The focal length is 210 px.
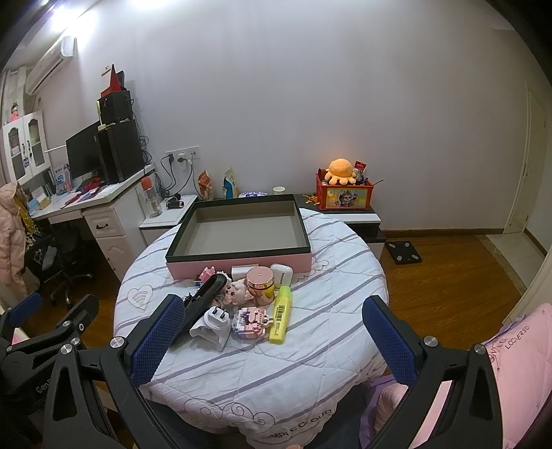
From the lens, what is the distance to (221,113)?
1.144 meters

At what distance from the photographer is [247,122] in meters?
1.182

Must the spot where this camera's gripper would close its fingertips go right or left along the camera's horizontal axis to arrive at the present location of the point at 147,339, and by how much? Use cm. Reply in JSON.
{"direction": "left", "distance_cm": 5.2}

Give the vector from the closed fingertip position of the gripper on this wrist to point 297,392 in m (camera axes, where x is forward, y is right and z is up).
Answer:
(0.092, 0.032, -0.166)

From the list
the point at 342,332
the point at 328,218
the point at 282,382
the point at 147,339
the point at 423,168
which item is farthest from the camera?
the point at 423,168

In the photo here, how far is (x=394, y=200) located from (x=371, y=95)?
2.643 ft

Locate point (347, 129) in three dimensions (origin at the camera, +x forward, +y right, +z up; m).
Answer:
(1.179, 0.483, 0.689)

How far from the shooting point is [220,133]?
1220 millimetres

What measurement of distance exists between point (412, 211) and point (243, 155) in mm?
1408

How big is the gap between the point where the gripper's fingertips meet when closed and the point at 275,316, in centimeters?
20.6

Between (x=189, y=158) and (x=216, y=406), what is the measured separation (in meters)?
1.416

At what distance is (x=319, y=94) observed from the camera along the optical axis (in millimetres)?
1063

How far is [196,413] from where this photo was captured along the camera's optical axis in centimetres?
20.3

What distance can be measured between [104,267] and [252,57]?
202.3cm

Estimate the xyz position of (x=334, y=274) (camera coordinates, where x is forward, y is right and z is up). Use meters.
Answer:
(0.392, 0.121, -0.072)

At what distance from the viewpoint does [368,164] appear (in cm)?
130.3

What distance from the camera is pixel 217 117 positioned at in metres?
1.158

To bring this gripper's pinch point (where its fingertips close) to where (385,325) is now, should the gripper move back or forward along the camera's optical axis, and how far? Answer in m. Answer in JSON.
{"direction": "back", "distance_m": 0.049}

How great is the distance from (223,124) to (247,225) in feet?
3.150

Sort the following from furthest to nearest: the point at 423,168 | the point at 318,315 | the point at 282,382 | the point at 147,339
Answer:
1. the point at 423,168
2. the point at 318,315
3. the point at 282,382
4. the point at 147,339

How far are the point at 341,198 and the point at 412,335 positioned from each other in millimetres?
1214

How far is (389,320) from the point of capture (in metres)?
0.080

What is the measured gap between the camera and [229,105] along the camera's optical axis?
1119 millimetres

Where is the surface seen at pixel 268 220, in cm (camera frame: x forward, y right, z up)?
(56.7, -0.8, 4.5)

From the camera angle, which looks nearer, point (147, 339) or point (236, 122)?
point (147, 339)

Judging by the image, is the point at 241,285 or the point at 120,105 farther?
the point at 120,105

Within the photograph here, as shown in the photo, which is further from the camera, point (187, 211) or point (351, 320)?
point (187, 211)
